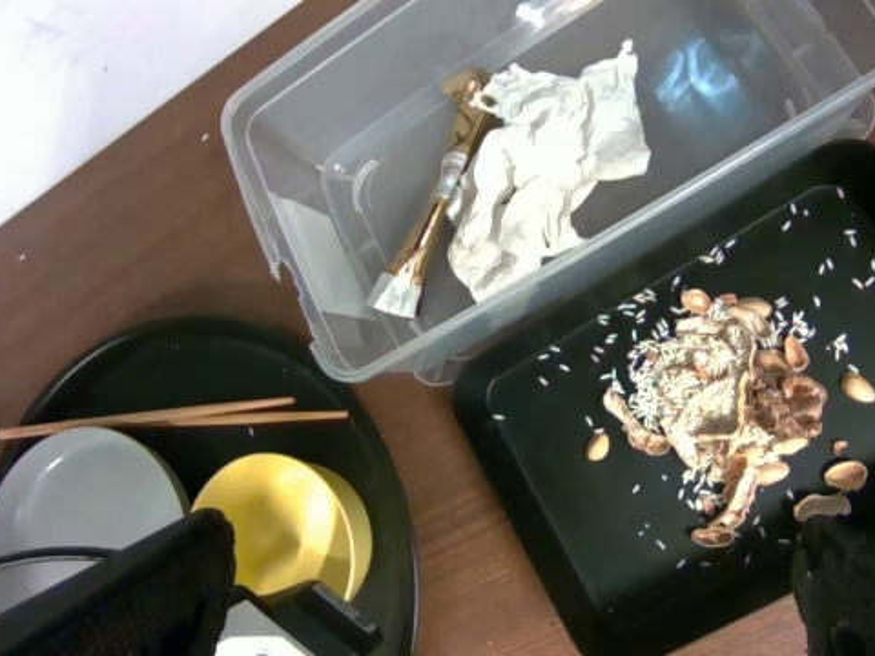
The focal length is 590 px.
1. Where does the shallow black rectangular tray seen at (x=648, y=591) sit laterally compared with the fingertips?
The off-center distance of the shallow black rectangular tray from the gripper centerline is 3.1 in right.
2. Teleop check — nudging the hand 10 in forward, would it still be short of the shallow black rectangular tray? Return a boolean.
false
3. wrist camera vertical offset from the gripper's centerline to the shallow black rectangular tray
In the wrist view, the vertical jog that puts the tool tip in line with the shallow black rectangular tray is 8.3 in down.
